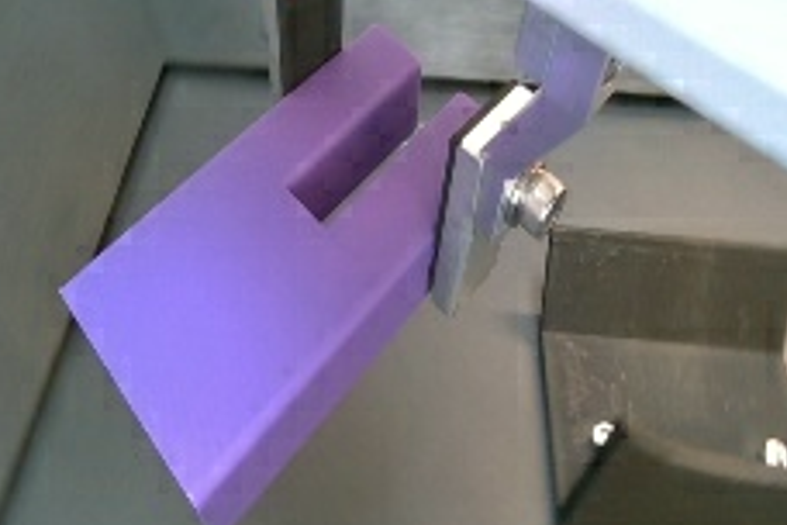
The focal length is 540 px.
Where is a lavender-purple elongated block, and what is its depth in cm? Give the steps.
Location: (250, 302)
Endpoints: (140, 417), (459, 97)
Span in the image = sqrt((459 - 140)**2 + (417 - 97)**2) = 452 px
Physical span ~ 10.6 cm
Depth = focal length * physical span / span in the image = 540 * 10.6 / 452 = 12.7 cm
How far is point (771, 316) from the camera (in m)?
0.265
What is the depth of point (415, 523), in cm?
24.2
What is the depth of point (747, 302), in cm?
26.5
